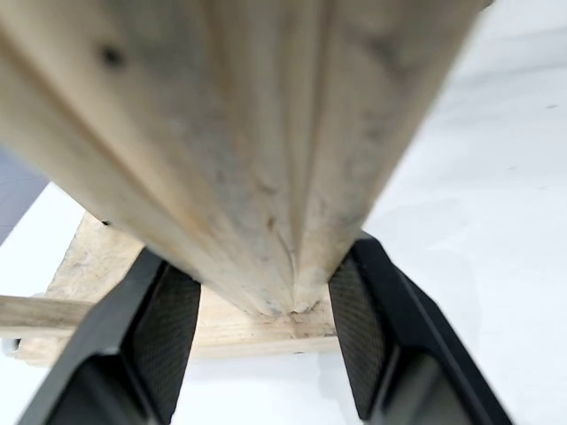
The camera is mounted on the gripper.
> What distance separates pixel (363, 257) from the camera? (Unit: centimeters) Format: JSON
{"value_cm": 6.4}
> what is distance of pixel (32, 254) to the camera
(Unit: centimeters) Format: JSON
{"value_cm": 29.3}
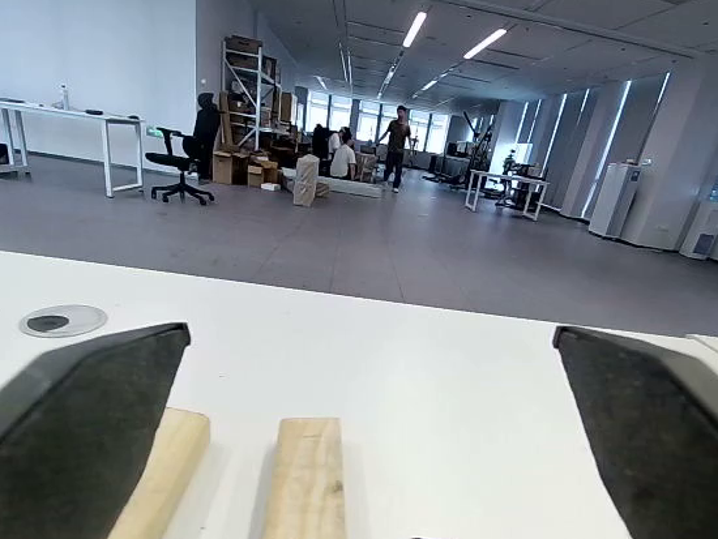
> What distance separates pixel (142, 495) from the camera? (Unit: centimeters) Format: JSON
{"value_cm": 16.0}
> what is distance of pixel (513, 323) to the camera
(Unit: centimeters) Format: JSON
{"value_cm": 46.0}
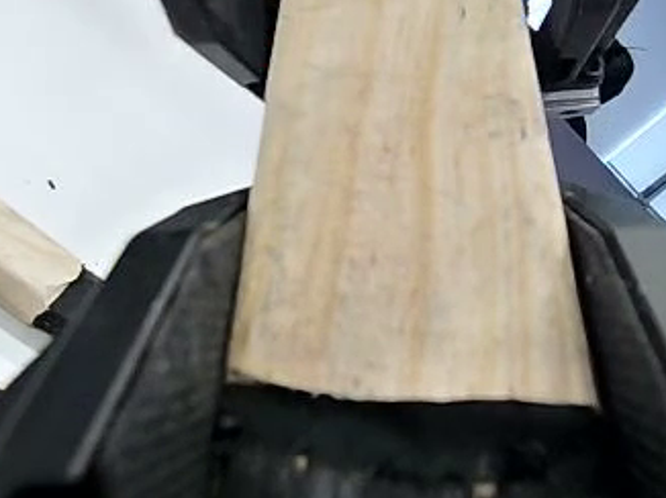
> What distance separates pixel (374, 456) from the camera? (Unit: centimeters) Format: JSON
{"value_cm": 7.0}
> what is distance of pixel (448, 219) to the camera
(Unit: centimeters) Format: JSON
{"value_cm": 8.0}
